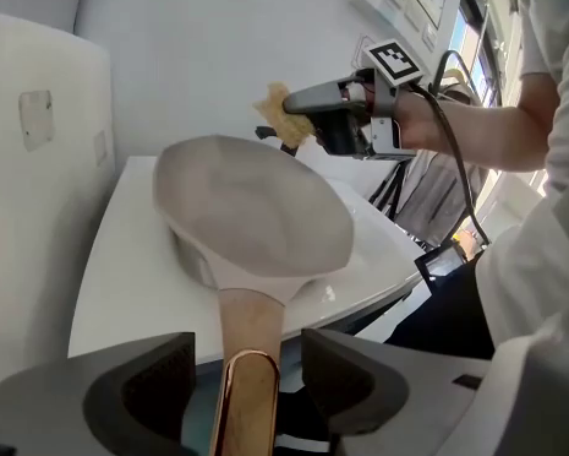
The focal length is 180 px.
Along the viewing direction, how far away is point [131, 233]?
Approximately 17.3 cm.
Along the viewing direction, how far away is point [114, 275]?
Approximately 12.8 cm.
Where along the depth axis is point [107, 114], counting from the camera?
Approximately 22.7 cm.
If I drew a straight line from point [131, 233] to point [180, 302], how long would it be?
Approximately 11.2 cm.
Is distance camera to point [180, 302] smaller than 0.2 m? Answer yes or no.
Yes.
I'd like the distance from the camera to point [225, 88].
Approximately 35.2 cm.
